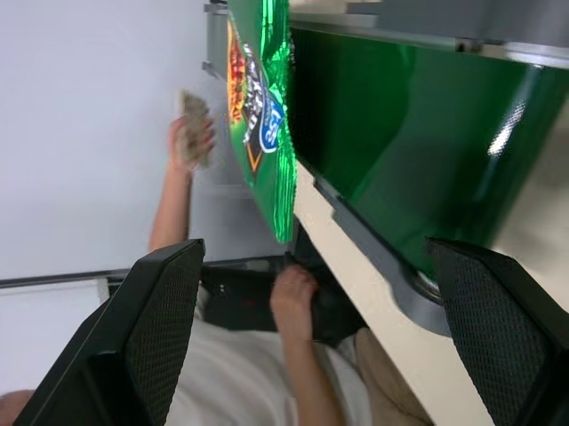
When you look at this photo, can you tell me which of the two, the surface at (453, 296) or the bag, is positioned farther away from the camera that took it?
the bag
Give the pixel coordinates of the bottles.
I can't spot any bottles.
